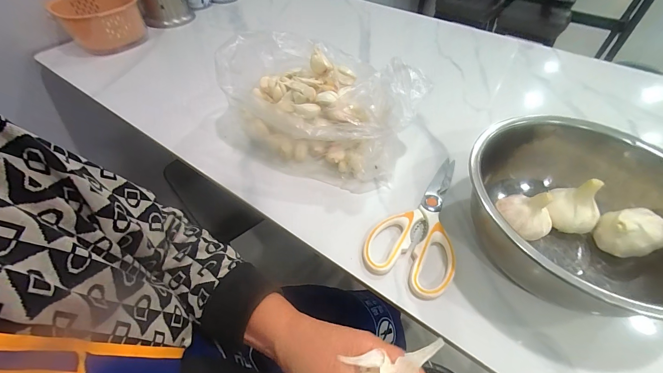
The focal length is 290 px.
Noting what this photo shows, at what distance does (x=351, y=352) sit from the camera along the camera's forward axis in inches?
9.21

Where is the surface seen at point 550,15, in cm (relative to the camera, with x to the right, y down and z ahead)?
(99.3, -77.4, 133.0)

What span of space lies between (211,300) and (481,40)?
760 millimetres

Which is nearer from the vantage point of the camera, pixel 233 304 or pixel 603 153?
pixel 233 304

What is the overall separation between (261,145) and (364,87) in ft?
0.53

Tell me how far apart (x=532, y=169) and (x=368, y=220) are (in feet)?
0.69

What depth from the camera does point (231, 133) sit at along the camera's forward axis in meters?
0.45

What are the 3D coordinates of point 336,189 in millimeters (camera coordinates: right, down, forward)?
(6, 4, 386)

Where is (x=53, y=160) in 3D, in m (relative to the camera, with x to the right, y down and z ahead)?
(-0.187, -0.017, 0.197)

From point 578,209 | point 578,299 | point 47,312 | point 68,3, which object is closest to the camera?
point 47,312

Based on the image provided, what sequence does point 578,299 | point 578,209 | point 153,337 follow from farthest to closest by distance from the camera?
point 578,209 > point 578,299 > point 153,337

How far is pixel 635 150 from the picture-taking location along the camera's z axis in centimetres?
30.9

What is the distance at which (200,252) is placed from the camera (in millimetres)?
303

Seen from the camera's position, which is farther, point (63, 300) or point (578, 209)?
point (578, 209)

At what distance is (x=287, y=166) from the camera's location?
15.96 inches

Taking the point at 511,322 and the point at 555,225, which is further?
the point at 555,225

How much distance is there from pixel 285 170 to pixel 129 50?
495 mm

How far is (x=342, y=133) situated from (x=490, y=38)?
0.55 metres

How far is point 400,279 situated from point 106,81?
60.4 cm

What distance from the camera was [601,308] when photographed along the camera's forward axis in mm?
259

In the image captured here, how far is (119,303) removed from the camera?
0.21 metres

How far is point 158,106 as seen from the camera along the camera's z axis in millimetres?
487

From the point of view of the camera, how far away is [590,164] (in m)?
0.34
